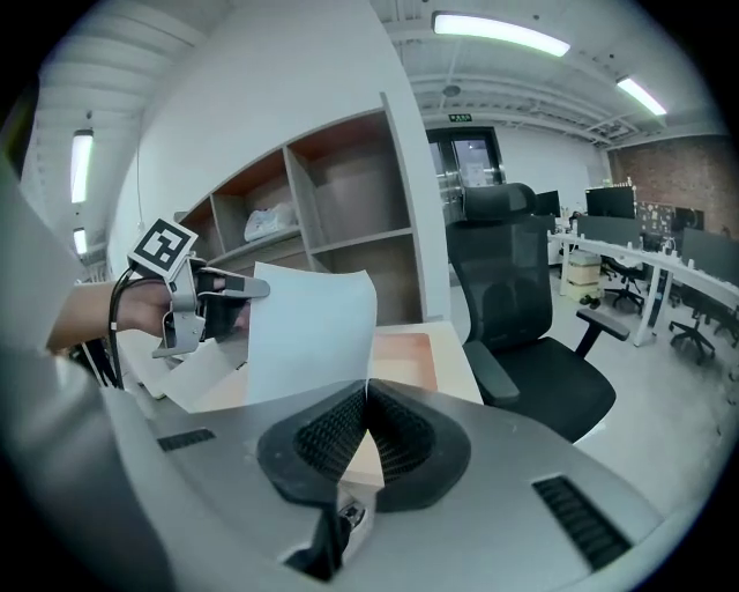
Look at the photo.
<question>Given point x=530, y=280 and point x=318, y=260, return the one closer to the camera.</question>
<answer>Point x=318, y=260.</answer>
<question>Is the distance from the camera to point x=221, y=393 greater than the distance to point x=527, y=286?</question>
<answer>No.</answer>
<question>distance camera point x=495, y=179
Report lengths in cm.</question>
<answer>237.2 cm.</answer>
<question>closest to cam between point x=430, y=367 and point x=446, y=265?</question>
<answer>Point x=430, y=367.</answer>
<question>How far apart, point to point, are point x=495, y=179 and point x=446, y=265? Report lengths in cm.</question>
<answer>344.9 cm.</answer>
